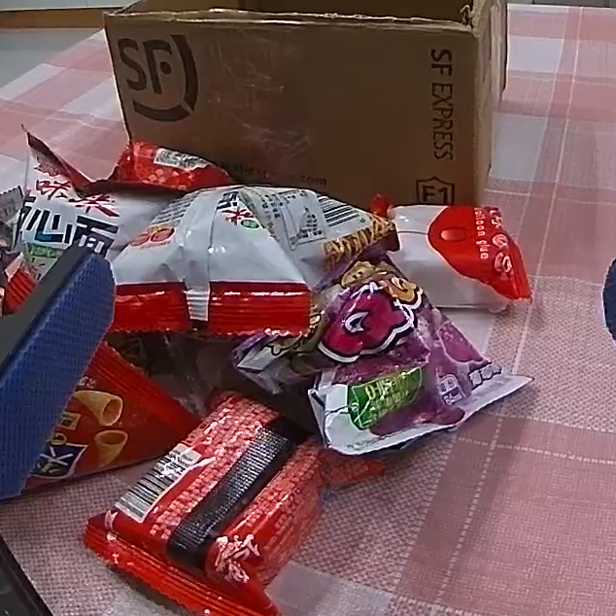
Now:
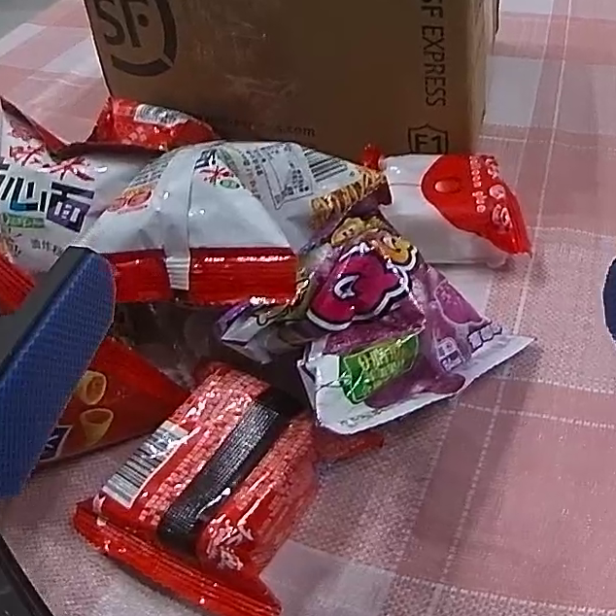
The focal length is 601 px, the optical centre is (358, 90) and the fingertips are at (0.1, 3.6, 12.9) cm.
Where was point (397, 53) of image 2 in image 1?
[408, 108]
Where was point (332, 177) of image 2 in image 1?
[344, 222]
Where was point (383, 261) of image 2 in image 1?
[391, 300]
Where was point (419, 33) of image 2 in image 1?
[429, 90]
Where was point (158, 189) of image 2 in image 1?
[181, 227]
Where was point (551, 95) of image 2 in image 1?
[554, 151]
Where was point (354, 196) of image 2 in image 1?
[364, 241]
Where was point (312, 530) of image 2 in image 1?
[314, 553]
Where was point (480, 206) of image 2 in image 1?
[483, 254]
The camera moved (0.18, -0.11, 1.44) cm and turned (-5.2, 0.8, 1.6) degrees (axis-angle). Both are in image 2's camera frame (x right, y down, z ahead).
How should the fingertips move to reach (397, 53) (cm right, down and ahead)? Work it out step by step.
Same point in image 1: (408, 108)
Lens distortion: small
Corrected for the turn = (408, 108) rotated by (5.2, -0.8, -1.6) degrees = (399, 52)
Parallax in x = 399 - 397 = 2 px, too small to triangulate
Depth: about 24.7 cm
Right of the camera = (x - centre x) * depth / focal length = (397 - 358) * 24.7 / 601 = 1.6 cm
Down from the camera = (y - centre y) * depth / focal length = (53 - 90) * 24.7 / 601 = -1.5 cm
From the fingertips = (right, down, depth) - fingertips = (1.6, -1.5, 24.7) - (0.1, 3.6, 12.9) = (1.5, -5.1, 11.8) cm
If I closed now, would that point be between the fingertips? no
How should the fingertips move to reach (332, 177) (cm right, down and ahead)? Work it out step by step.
Same point in image 1: (344, 222)
Lens distortion: too large to triangulate
Depth: about 22.0 cm
Right of the camera = (x - centre x) * depth / focal length = (332 - 358) * 22.0 / 601 = -1.0 cm
Down from the camera = (y - centre y) * depth / focal length = (177 - 90) * 22.0 / 601 = 3.2 cm
From the fingertips = (right, down, depth) - fingertips = (-1.0, 3.2, 22.0) - (0.1, 3.6, 12.9) = (-1.1, -0.4, 9.1) cm
If I closed now, would that point be between the fingertips? no
